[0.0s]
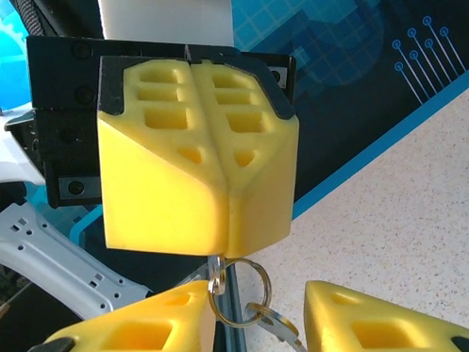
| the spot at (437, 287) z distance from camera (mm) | 387 |
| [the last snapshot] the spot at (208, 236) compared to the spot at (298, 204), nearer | spot at (208, 236) |
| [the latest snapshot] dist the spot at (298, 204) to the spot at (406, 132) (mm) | 257 |
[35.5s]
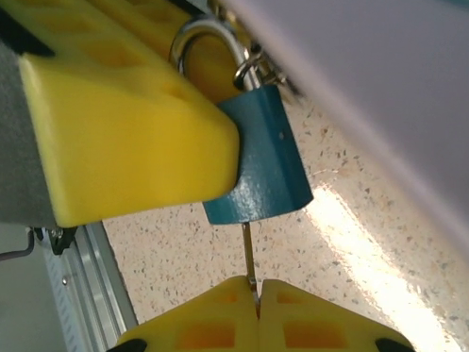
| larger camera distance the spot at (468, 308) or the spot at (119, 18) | spot at (468, 308) |
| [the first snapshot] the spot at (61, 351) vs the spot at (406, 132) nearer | spot at (61, 351) |
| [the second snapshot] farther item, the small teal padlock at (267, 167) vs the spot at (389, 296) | spot at (389, 296) |
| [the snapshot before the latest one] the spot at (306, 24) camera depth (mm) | 680 |
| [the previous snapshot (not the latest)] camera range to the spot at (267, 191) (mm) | 83 |
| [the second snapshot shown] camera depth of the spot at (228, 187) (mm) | 76 |
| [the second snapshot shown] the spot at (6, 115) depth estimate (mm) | 70 |
